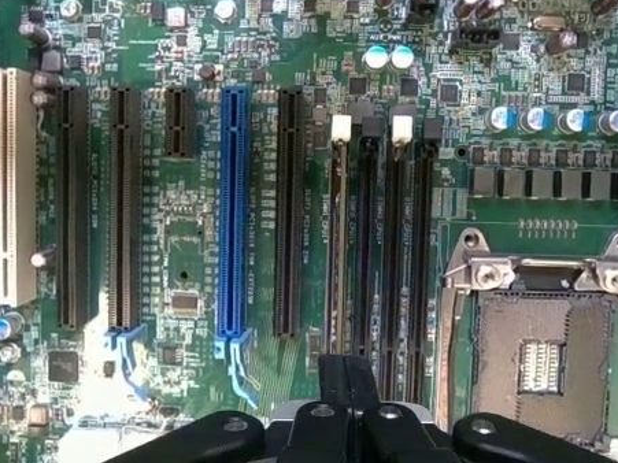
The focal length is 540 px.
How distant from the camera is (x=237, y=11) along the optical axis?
0.643ft

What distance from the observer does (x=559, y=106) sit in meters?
0.195

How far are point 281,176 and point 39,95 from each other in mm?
92

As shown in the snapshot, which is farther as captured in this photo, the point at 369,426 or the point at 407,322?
the point at 407,322

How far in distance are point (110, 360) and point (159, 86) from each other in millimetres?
107

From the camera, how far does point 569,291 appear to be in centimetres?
20.0

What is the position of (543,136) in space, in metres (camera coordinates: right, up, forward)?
(0.086, 0.035, 0.196)

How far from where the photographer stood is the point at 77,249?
20.0cm

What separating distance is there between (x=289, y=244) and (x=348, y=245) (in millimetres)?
22

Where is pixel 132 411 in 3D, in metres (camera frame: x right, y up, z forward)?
(-0.069, -0.070, 0.212)

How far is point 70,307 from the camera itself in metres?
0.199

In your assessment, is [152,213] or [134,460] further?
[152,213]

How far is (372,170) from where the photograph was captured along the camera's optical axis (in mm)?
196

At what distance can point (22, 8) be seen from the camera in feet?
0.648

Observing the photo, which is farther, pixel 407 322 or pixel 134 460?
pixel 407 322

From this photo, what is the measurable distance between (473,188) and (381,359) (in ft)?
0.237

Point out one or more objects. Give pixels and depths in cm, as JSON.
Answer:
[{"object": "socket", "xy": [544, 349], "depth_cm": 20.3}, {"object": "board", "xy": [196, 49], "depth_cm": 19.8}]

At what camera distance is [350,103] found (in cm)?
19.8
